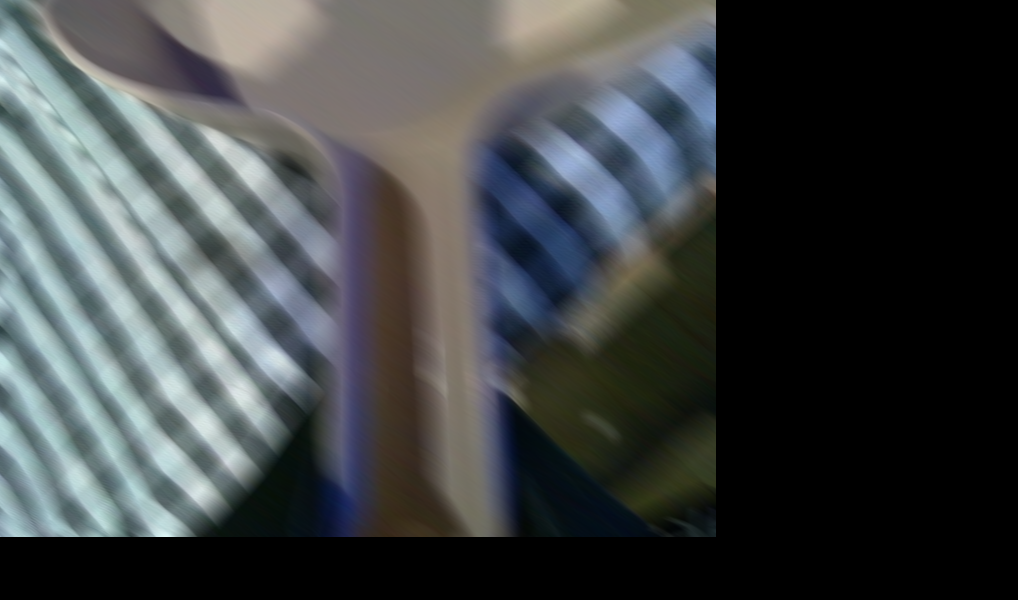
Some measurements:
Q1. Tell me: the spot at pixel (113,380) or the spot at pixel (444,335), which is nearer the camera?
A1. spot at pixel (444,335)

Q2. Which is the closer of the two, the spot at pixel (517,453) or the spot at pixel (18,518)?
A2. spot at pixel (517,453)

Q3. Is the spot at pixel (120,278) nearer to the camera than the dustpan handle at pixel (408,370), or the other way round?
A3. dustpan handle at pixel (408,370)

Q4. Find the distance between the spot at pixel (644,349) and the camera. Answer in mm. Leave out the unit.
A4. 621

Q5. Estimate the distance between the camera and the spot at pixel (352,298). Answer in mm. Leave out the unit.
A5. 84

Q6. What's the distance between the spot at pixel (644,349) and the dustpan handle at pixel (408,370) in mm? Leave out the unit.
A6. 670

